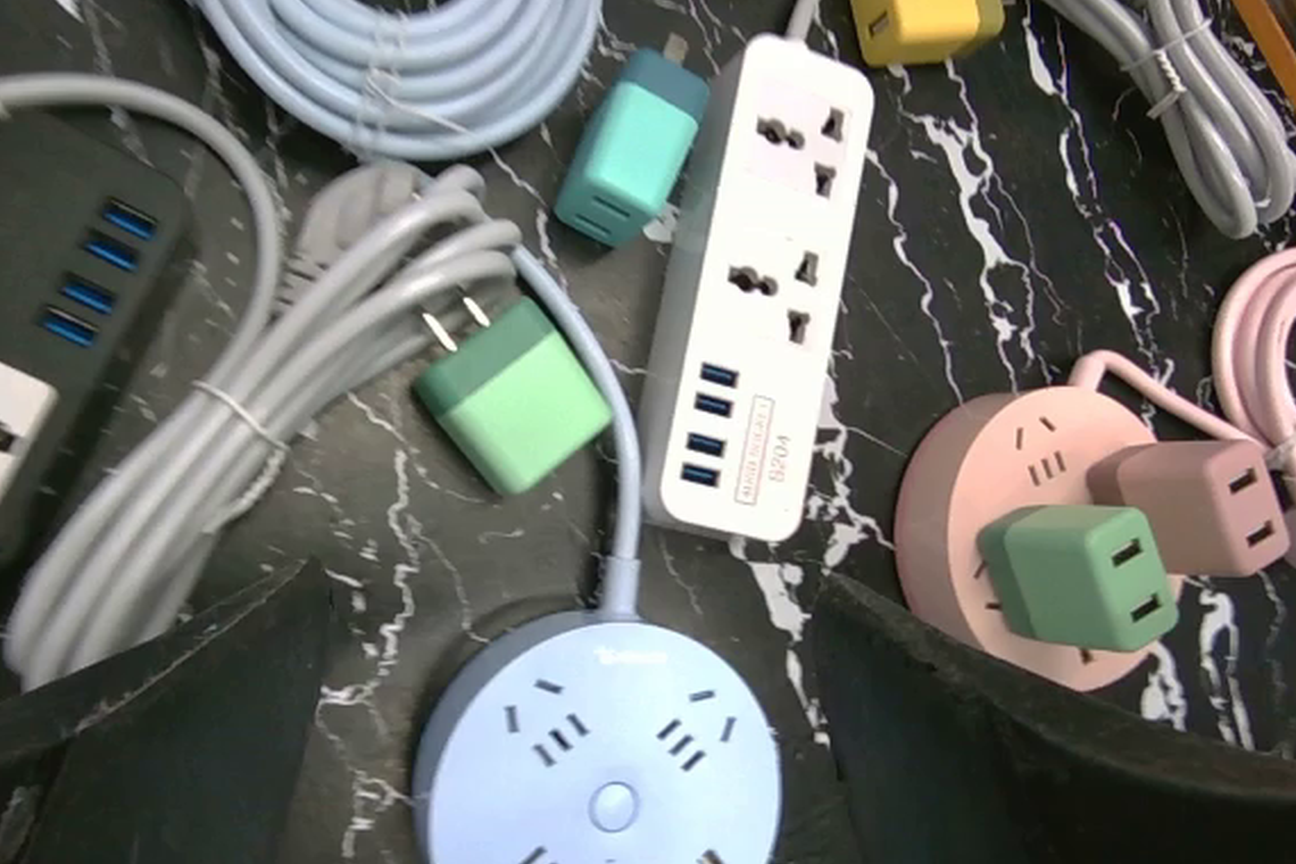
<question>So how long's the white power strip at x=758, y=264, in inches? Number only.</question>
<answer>6.3</answer>
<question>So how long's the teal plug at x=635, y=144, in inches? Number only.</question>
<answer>2.6</answer>
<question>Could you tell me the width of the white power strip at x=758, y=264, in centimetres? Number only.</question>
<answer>5.4</answer>
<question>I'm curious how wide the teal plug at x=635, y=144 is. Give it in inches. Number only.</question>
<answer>1.2</answer>
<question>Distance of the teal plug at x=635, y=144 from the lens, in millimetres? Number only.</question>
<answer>255</answer>
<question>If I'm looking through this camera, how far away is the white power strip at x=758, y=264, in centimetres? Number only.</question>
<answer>27.6</answer>
